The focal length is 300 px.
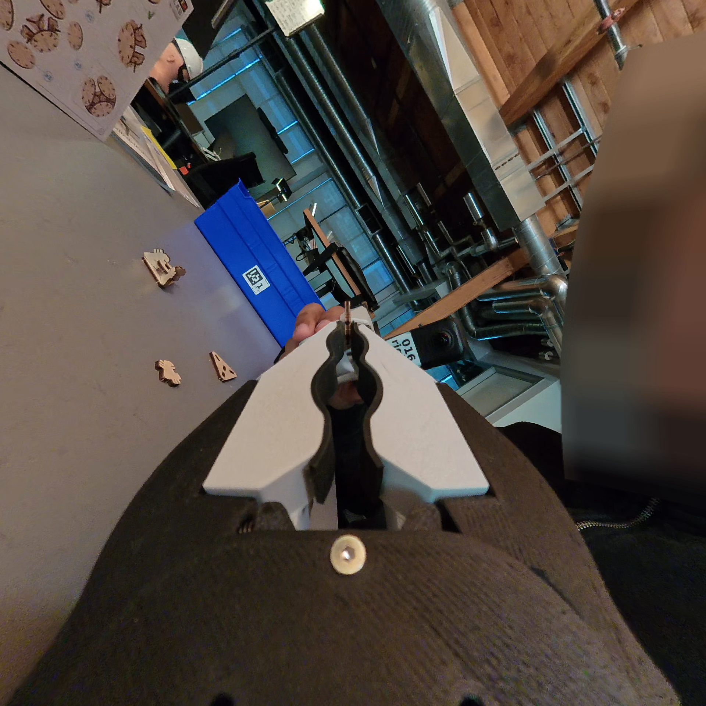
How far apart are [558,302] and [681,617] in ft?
9.203

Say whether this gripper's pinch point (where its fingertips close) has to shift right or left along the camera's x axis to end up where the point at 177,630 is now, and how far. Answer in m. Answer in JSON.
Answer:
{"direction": "left", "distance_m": 0.025}

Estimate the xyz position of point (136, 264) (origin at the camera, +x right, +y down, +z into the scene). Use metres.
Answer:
(-0.159, -0.065, 0.218)

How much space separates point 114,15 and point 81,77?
59mm

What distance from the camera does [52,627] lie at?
2.76 inches

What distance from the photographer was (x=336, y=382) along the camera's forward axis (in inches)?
4.26

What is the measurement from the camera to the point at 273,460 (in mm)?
70

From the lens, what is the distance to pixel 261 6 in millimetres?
4640

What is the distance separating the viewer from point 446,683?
0.038 metres

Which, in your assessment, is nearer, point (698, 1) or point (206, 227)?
point (206, 227)

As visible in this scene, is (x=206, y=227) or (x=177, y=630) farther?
(x=206, y=227)

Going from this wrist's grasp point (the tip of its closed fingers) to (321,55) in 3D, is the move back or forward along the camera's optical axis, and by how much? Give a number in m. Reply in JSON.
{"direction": "forward", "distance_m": 4.170}

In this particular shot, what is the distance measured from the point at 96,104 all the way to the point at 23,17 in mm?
80

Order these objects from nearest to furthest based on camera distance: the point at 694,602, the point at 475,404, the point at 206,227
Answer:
the point at 694,602, the point at 206,227, the point at 475,404

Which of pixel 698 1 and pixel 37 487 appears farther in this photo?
pixel 698 1

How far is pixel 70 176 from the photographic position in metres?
0.209

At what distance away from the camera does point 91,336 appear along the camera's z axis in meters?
0.136

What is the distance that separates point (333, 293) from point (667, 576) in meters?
2.500

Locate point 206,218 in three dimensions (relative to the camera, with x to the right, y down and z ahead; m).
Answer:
(-0.241, -0.221, 0.486)

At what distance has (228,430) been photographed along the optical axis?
7.8cm

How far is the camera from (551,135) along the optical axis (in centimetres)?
272.8

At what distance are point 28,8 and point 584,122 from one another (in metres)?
3.395

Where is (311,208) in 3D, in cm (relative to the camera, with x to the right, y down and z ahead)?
(-69.1, -239.1, 490.8)

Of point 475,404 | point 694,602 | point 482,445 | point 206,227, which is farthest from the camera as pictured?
point 475,404

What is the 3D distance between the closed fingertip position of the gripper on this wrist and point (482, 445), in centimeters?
9.3

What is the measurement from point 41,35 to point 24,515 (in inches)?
13.77

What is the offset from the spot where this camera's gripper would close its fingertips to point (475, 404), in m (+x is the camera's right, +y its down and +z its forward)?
(1.559, 0.667, 3.614)
